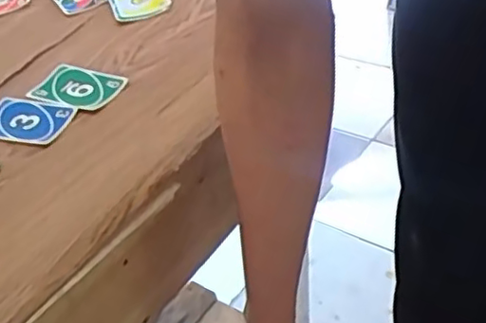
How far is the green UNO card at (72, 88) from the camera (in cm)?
58.6
